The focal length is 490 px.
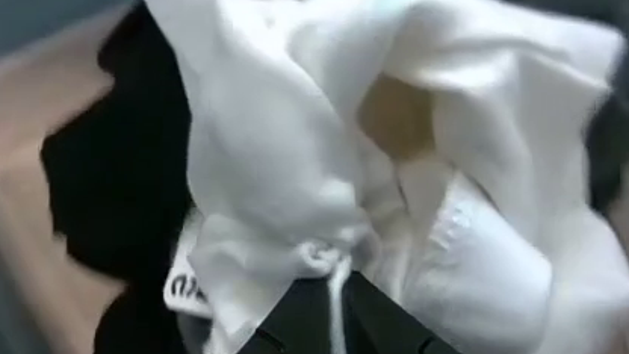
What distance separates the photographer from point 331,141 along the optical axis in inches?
3.99

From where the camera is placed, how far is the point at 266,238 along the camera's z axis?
4.07 inches

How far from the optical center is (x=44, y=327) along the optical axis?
0.685ft

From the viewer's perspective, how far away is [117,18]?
0.712 ft

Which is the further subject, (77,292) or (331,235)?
(77,292)

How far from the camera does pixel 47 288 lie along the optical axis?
8.25 inches

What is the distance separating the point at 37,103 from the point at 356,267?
179mm

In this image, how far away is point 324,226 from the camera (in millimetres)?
100

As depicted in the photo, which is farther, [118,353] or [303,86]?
[118,353]

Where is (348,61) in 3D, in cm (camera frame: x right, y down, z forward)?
(0.7, -2.4, 10.4)

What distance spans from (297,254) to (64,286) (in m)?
0.16

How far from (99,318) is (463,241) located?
17.7 centimetres

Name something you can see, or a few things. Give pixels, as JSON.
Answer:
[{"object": "white cloth", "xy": [404, 138]}]

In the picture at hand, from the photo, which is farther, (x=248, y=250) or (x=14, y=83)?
(x=14, y=83)

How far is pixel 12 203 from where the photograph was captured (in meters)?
0.21

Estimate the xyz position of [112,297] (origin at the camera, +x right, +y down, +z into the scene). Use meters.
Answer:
(-0.092, 0.054, 0.213)

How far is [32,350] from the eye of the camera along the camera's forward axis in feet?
0.68

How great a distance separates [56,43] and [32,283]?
10.8 centimetres
